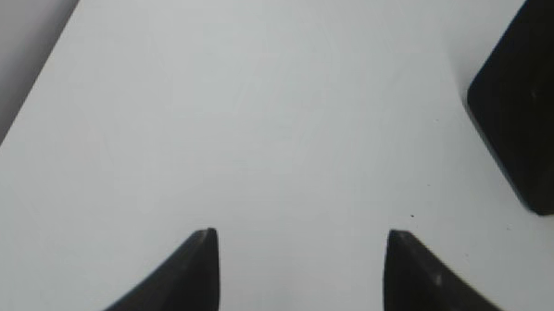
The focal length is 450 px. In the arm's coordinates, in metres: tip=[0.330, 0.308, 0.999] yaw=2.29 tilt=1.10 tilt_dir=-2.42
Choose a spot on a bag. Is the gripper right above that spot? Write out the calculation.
Bag: pixel (542, 111)
Spot straight below the gripper: below the picture
Gap right in the picture ≈ 0.201 m
Gap up in the picture ≈ 0.222 m
Picture right, in the arm's axes = (cos(yaw), sin(yaw)) = (cos(2.29), sin(2.29)) = (-0.659, 0.752)
Picture up, in the arm's axes = (-sin(yaw), cos(yaw)) = (-0.752, -0.659)
Move = gap right × picture right + gap up × picture up = 0.201 × (-0.659, 0.752) + 0.222 × (-0.752, -0.659) = (-0.299, 0.005) m
Goal = tip + move = (0.330, 0.308) + (-0.299, 0.005) = (0.031, 0.313) m
Length of the move = √((-0.299)² + 0.005²) = 0.299 m
Lined up (within 0.02 m)? 0.299 ≥ 0.02, so no
